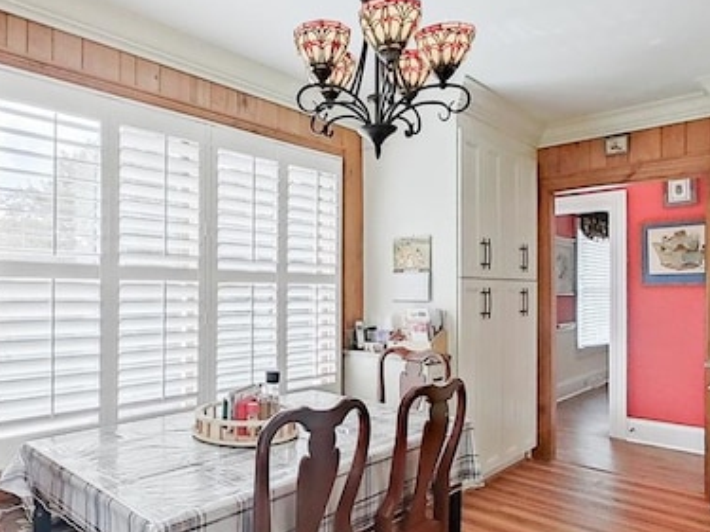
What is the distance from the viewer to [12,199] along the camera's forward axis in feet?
7.30

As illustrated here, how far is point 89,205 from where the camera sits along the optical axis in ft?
8.16

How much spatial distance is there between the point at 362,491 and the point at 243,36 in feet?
7.35

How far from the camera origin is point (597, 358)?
27.2 ft

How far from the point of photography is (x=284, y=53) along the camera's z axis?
322 centimetres

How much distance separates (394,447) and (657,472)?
3377 millimetres

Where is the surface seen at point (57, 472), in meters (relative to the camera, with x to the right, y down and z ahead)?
(-0.98, 0.68, 1.78)

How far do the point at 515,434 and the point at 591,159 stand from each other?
207cm

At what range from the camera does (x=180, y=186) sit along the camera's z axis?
9.53ft

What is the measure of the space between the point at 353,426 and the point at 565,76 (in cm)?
252

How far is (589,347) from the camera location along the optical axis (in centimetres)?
806

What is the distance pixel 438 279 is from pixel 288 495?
2.36 metres

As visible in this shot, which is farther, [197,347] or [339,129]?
[339,129]

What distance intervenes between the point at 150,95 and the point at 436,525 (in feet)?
7.63

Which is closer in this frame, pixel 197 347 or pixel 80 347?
pixel 80 347

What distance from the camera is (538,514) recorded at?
11.8ft

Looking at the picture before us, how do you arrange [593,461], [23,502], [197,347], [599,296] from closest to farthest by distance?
[23,502] < [197,347] < [593,461] < [599,296]

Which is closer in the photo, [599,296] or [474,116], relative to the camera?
[474,116]

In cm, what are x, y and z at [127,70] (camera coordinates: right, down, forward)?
(-110, -94, 272)

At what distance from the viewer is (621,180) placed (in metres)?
4.47

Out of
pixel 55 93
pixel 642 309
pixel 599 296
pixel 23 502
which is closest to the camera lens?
pixel 23 502

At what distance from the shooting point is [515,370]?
4459 millimetres

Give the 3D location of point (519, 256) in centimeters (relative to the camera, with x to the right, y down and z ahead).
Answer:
(118, -6, 456)
